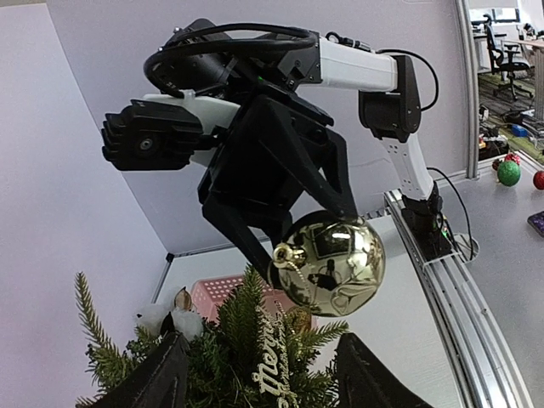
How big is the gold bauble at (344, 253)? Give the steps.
True span ≈ 5.1 cm
Edges: (292, 299), (373, 229)
Apparent span = sqrt((373 - 292)^2 + (299 - 229)^2) = 107 px
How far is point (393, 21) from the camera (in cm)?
56.4
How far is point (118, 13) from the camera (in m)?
0.563
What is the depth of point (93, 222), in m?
0.651
